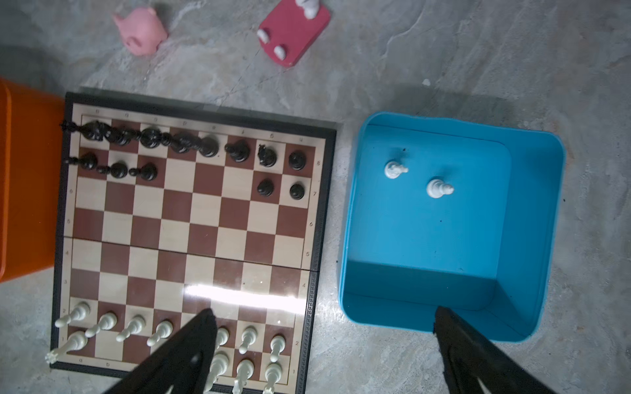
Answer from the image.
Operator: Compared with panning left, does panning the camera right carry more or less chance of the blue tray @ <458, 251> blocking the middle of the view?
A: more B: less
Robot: A
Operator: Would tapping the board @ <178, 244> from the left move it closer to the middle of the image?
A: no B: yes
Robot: B
